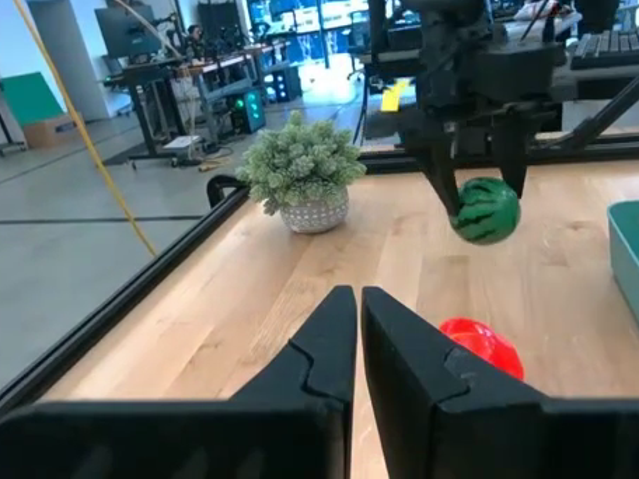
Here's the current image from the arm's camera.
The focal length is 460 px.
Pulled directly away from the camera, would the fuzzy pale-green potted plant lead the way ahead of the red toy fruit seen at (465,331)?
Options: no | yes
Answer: yes
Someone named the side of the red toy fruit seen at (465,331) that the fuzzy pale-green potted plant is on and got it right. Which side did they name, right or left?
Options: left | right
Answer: left
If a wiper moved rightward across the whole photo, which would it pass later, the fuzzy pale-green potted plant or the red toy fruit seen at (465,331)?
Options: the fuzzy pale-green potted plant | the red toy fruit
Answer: the red toy fruit
